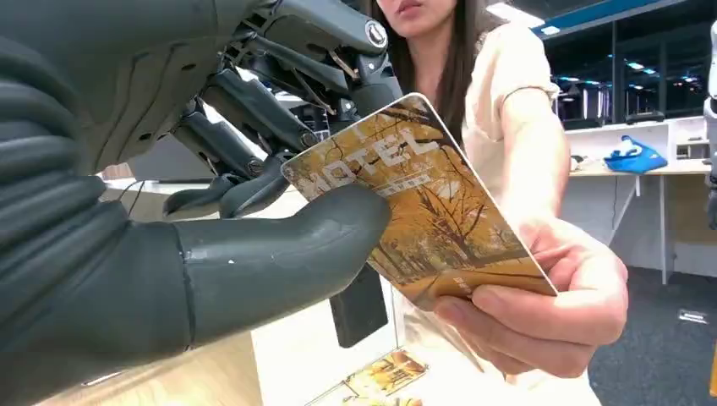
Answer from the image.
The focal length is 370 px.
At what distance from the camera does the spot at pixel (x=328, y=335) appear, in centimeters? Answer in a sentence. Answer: In this image, the depth of the spot at pixel (x=328, y=335) is roughly 39.7 cm.
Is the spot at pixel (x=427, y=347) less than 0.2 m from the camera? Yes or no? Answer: No.
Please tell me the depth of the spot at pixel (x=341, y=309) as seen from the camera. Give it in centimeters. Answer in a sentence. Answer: The camera sees the spot at pixel (x=341, y=309) at a depth of 28.9 cm.
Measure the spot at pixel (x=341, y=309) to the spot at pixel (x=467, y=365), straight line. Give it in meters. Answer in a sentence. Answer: The spot at pixel (x=341, y=309) and the spot at pixel (x=467, y=365) sit about 0.230 m from each other.
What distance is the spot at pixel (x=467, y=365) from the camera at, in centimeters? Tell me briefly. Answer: The depth of the spot at pixel (x=467, y=365) is 43.6 cm.
